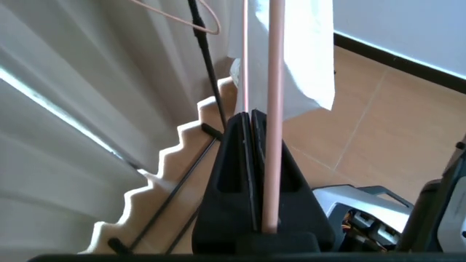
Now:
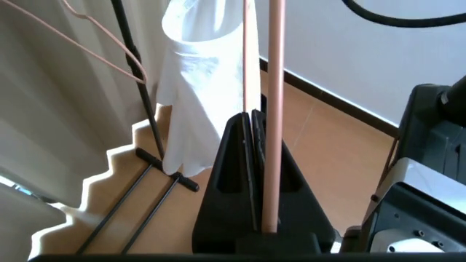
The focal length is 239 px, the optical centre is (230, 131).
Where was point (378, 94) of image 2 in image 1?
out of view
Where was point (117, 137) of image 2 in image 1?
[186, 114]
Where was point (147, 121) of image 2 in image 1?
[211, 97]
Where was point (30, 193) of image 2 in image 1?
[122, 158]
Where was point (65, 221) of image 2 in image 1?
[147, 185]
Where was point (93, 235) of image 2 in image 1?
[169, 198]
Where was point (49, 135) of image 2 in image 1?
[133, 108]
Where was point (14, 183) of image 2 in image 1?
[110, 149]
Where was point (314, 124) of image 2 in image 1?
[386, 95]
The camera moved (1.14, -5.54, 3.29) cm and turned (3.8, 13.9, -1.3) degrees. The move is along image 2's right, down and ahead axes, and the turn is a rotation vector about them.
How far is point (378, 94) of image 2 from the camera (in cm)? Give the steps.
Match in image 1: out of view, so can't triangulate
Depth: about 148.1 cm
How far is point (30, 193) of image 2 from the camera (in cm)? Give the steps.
Match in image 1: (122, 158)
Lens distortion: small
With the camera's turn undone = (122, 158) rotated by (-3.8, -13.9, 1.3) degrees = (39, 176)
Disparity in y = 176 - 193 = -17 px
Pixels from centre = 176 - 131 = 45 px
Depth = (focal length * move down - pixels from centre * move ahead) / disparity = (239 * (-5.54) - 45 * 3.29) / (-17) = (-1324.06 - 148.05) / (-17) = -1472.11 / (-17) = 86.6 cm
